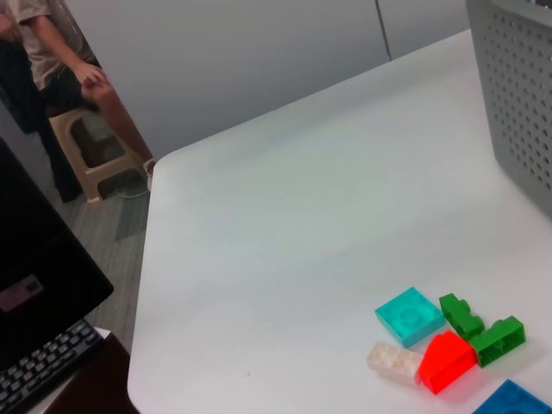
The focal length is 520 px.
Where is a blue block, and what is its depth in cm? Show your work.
Pixel: (409, 316)
Edges: (389, 330), (431, 303)
Apparent span = sqrt((431 - 389)^2 + (330 - 303)^2) = 50 px
True span: about 3.3 cm
Depth = focal length * true span / apparent span = 520 * 3.3 / 50 = 34.3 cm
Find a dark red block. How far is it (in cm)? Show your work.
Pixel: (449, 357)
Edges: (421, 376), (466, 342)
Apparent span = sqrt((466 - 421)^2 + (376 - 342)^2) = 56 px
True span: about 3.3 cm
Depth = focal length * true span / apparent span = 520 * 3.3 / 56 = 30.6 cm
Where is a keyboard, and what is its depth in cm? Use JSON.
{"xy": [28, 381], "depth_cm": 71.1}
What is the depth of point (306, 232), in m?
0.460
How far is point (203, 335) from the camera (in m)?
0.404
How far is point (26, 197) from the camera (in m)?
0.562
